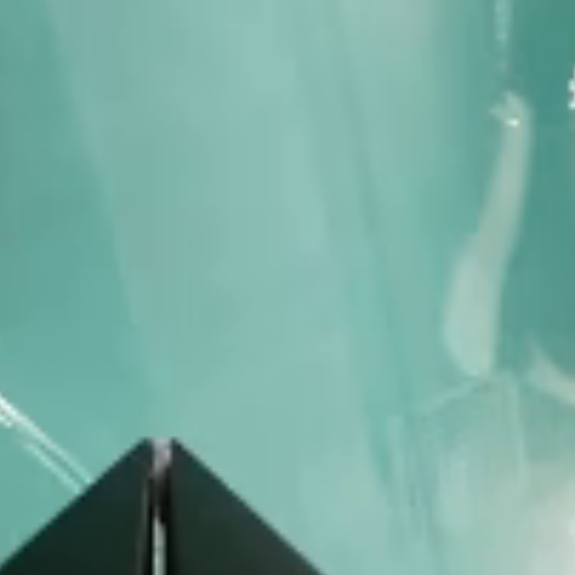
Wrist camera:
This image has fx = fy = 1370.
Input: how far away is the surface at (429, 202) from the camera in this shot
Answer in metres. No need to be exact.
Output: Its depth is about 0.30 metres.
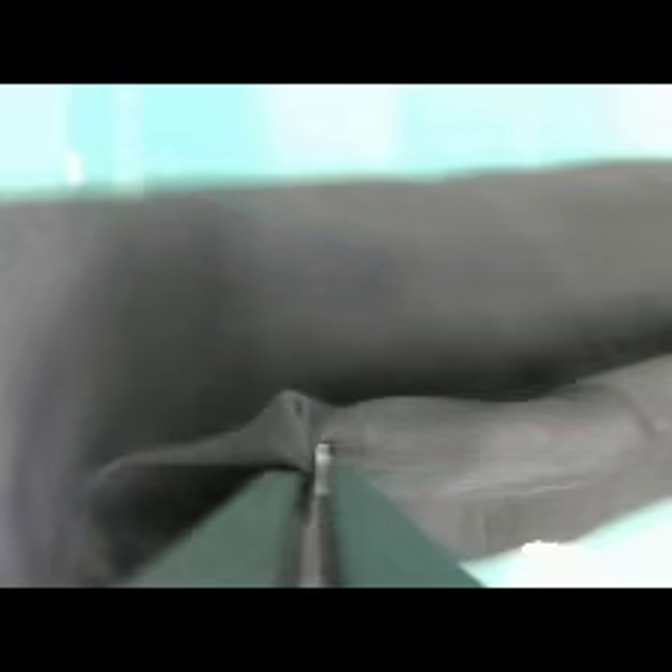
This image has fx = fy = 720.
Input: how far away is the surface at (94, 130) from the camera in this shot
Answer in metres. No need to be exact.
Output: Its depth is about 0.20 metres.
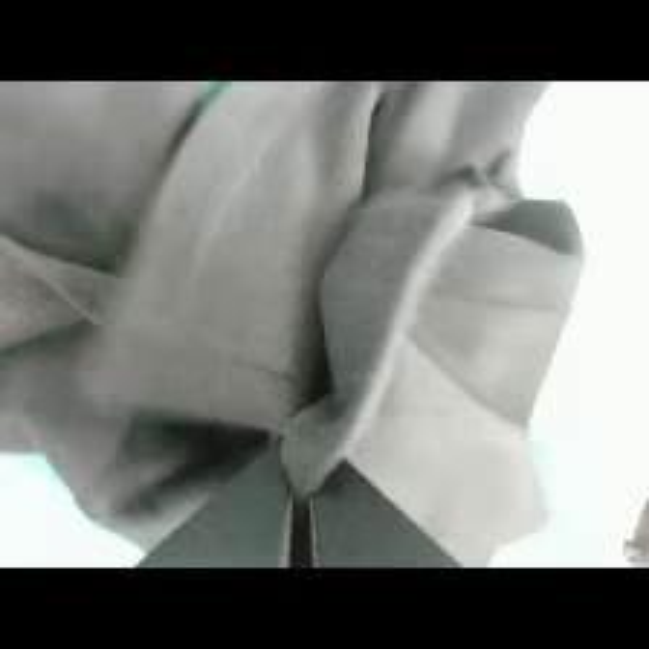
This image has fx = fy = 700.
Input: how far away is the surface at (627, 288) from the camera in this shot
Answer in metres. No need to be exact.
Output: Its depth is about 0.30 metres.
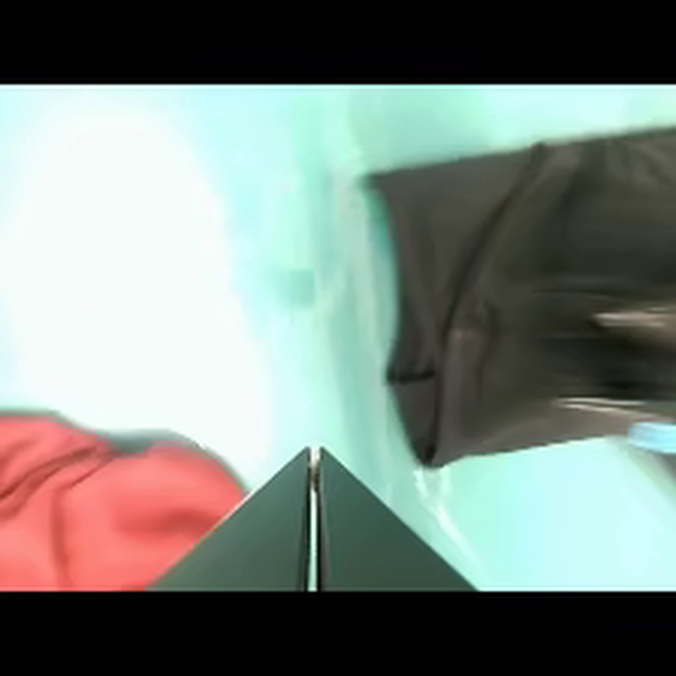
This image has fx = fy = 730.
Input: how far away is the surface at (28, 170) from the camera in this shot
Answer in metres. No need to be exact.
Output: Its depth is about 0.33 metres.
